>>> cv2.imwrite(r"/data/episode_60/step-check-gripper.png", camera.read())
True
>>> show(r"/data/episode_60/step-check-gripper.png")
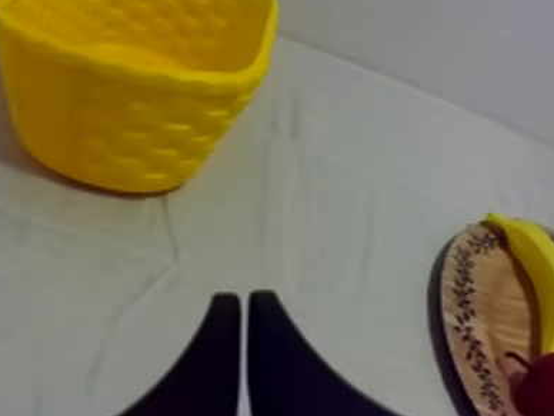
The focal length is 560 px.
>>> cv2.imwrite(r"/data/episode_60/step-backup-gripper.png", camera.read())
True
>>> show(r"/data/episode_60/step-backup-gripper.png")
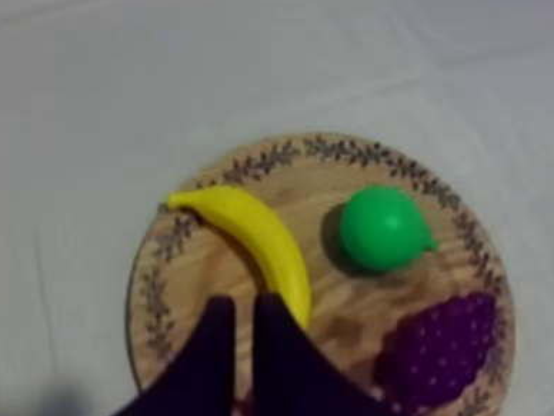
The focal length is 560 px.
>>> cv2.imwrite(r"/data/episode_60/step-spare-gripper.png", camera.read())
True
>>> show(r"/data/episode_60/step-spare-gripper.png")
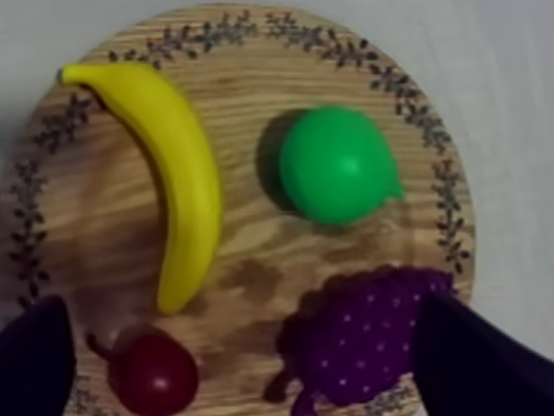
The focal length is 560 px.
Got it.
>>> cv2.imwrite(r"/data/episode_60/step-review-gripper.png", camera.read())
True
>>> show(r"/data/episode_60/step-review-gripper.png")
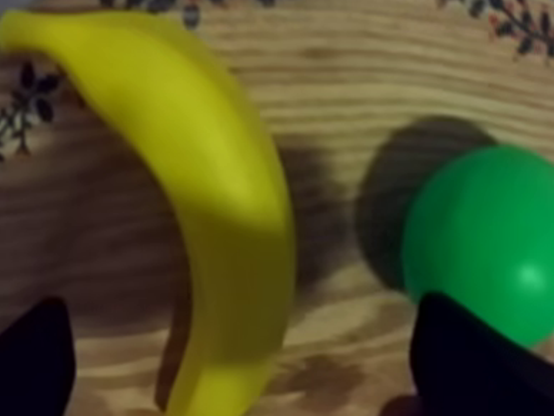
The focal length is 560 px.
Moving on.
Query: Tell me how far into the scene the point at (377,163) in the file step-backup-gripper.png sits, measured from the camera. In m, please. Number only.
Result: 0.500
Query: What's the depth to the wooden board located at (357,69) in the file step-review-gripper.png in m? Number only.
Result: 0.186
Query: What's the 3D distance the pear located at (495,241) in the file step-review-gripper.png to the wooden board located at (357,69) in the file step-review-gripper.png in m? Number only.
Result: 0.075
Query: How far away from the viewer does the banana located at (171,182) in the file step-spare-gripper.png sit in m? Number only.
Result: 0.306
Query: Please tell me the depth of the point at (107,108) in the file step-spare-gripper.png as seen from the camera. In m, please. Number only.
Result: 0.323
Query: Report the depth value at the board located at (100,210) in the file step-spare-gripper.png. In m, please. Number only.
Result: 0.326
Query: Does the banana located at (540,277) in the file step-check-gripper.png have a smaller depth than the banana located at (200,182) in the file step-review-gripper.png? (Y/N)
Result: N.
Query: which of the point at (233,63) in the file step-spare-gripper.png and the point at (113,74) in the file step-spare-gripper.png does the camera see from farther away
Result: point at (233,63) in the file step-spare-gripper.png
